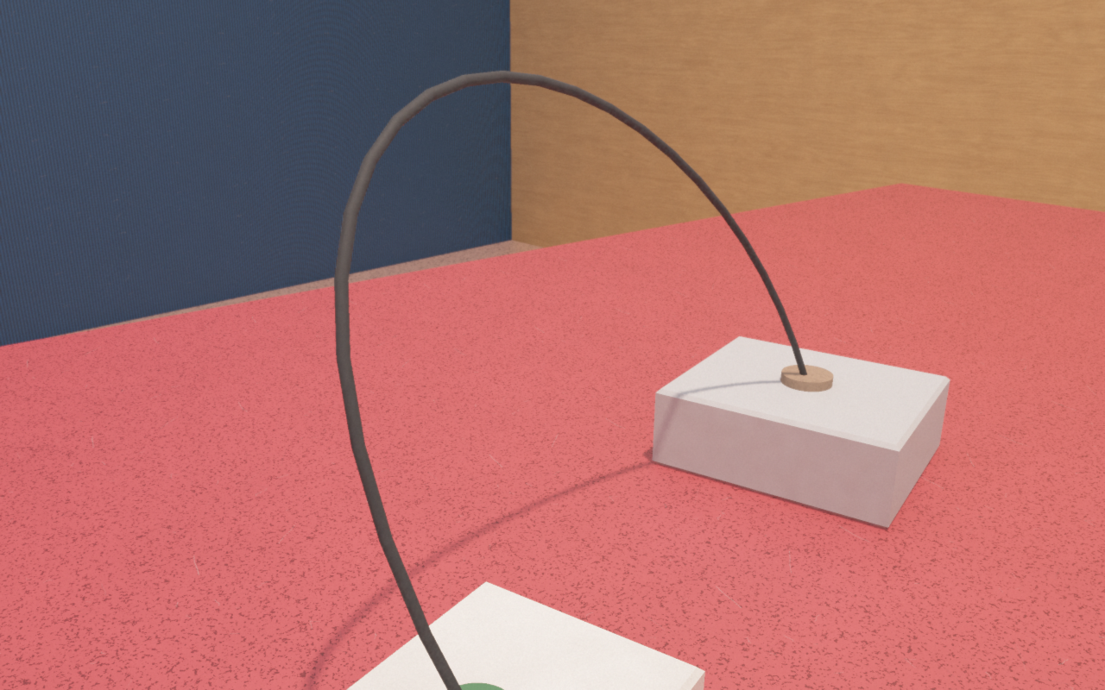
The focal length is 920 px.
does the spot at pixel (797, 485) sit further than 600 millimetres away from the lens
no
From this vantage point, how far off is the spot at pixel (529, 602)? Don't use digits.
three hundred fourteen millimetres
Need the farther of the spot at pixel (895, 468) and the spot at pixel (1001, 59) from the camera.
the spot at pixel (1001, 59)
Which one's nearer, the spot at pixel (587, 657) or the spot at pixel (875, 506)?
the spot at pixel (587, 657)
